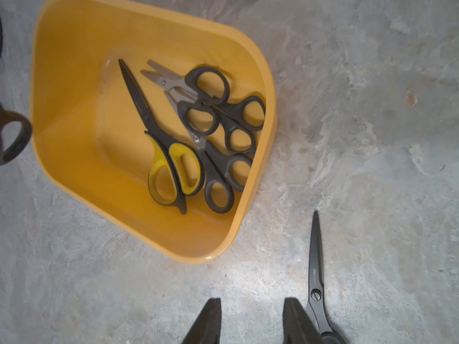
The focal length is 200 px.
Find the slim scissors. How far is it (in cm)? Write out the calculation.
Position in the image: (227, 114)
Opposite edges: (188, 127), (222, 74)
Size in pixels = sqrt((222 - 188)^2 + (127 - 74)^2) = 63 px
Physical size: about 6.1 cm
Depth = focal length * physical size / size in pixels = 200 * 6.1 / 63 = 19.4 cm
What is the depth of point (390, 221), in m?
0.174
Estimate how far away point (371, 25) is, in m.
0.160
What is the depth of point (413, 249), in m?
0.171
